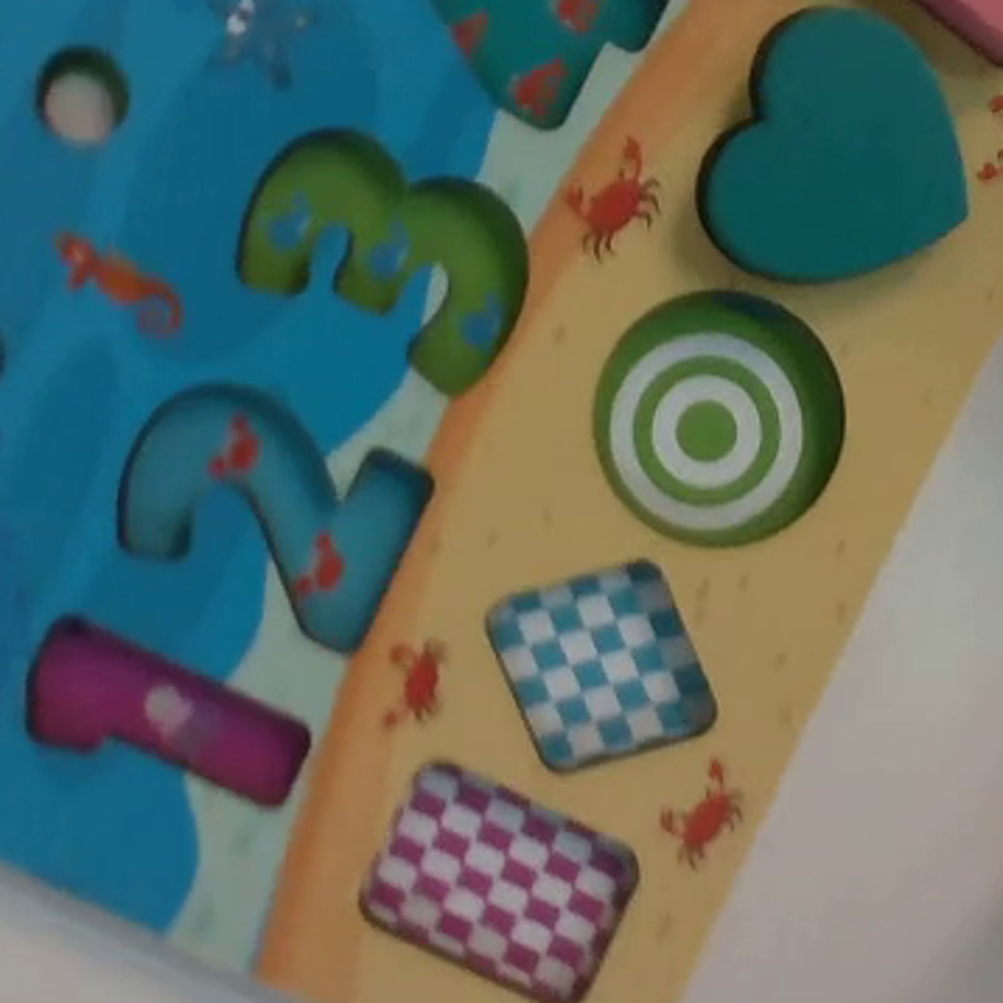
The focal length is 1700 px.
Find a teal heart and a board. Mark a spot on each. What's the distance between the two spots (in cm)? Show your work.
Teal heart: at (841, 183), depth ≈ 23.1 cm
Board: at (348, 435), depth ≈ 23.4 cm
Offset in the image plane ≈ 7.6 cm
Depth offset = 23.4 − 23.1 = 0.3 cm
Distance = √(offset in the image plane² + depth offset²) = √(7.6² + 0.3²) = 7.6 cm
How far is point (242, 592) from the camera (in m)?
0.23
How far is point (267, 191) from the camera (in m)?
0.23
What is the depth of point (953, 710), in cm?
23.9
